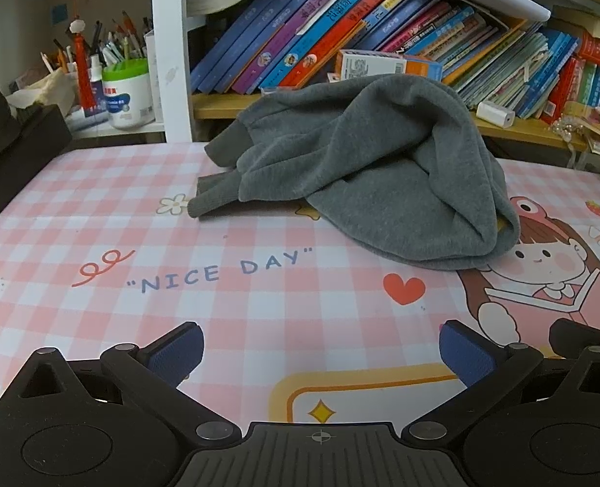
Query: What is the direct line distance between the grey sweatshirt at (x=370, y=172) and point (x=402, y=176)? Tell me briefly.
Result: Roughly 0.030 m in a straight line.
Query: What is the direct line distance between point (x=230, y=193) and the pink checked worktop at (x=127, y=250)? Tell me briefly.
Result: Roughly 0.107 m in a straight line.
Query: What is the direct line distance between the bookshelf at (x=370, y=31) and point (x=489, y=407)? Tell me briefly.
Result: Roughly 0.525 m in a straight line.
Query: What is the direct line distance between point (x=557, y=277) and point (x=86, y=114)? Tell me briefly.
Result: Roughly 0.719 m in a straight line.
Query: What is the direct line distance between point (x=46, y=208) and point (x=135, y=197)? Tell me briefly.
Result: Roughly 0.119 m in a straight line.
Query: Give the depth of the bookshelf at (x=370, y=31) relative to the camera. Tell me briefly.
Result: About 0.456 m.
Query: Camera distance of point (x=402, y=176)? Tell me briefly.
Result: About 0.329 m from the camera.
Query: Is the pink checked worktop at (x=127, y=250) in front of point (x=46, y=208), as seen from the camera? True or false?
Result: True
